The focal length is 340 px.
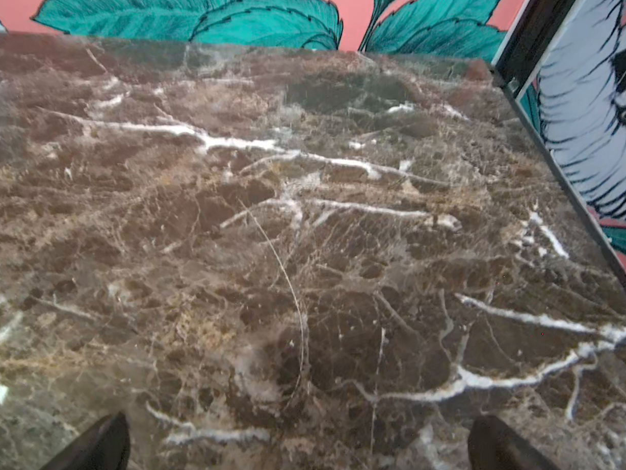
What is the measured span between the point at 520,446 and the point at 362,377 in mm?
111

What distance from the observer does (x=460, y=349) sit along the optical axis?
195 mm

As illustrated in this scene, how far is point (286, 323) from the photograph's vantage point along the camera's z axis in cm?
19.2

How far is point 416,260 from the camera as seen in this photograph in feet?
0.743

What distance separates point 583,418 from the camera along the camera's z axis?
18.2 centimetres

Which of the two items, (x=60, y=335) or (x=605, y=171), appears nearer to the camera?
(x=60, y=335)

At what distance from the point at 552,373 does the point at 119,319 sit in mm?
239

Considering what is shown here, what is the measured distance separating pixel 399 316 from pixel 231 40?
34.2 centimetres

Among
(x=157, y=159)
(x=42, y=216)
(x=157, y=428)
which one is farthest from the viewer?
(x=157, y=159)

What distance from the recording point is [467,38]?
1.341 feet

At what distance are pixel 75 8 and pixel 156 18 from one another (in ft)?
0.268

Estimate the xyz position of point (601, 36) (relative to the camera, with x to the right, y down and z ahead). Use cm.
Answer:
(27.0, -17.5, 33.7)

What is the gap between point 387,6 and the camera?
14.86 inches

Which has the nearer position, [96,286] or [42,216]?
[96,286]

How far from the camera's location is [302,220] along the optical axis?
0.235 metres

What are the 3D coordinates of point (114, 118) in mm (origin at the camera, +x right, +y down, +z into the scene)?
(-165, -90, 275)

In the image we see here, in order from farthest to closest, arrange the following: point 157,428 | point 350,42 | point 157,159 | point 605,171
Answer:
point 350,42
point 605,171
point 157,159
point 157,428

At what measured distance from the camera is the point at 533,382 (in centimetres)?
18.9

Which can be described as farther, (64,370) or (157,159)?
(157,159)

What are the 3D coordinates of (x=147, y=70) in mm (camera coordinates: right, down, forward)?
(-157, -144, 316)

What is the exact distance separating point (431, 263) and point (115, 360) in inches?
7.53

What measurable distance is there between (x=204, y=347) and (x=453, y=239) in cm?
17.3

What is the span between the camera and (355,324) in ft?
0.645
